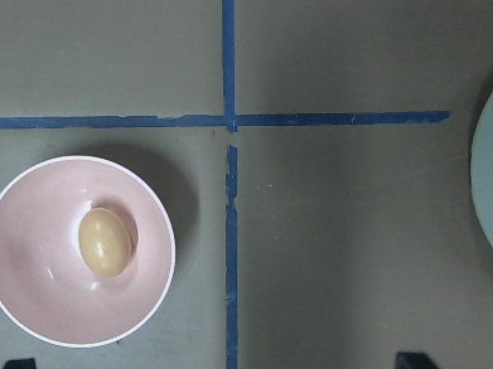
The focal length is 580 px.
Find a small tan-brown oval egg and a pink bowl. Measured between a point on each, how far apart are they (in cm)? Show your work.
Small tan-brown oval egg: at (105, 243), depth ≈ 48.0 cm
Pink bowl: at (43, 286), depth ≈ 49.2 cm
Offset in the image plane ≈ 6.5 cm
Depth offset = 49.2 − 48.0 = 1.2 cm
Straight-line distance = √(offset in the image plane² + depth offset²) = √(6.5² + 1.2²) = 6.6 cm
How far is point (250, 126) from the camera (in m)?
0.503
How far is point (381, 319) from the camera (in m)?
0.510
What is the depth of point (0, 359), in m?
0.531
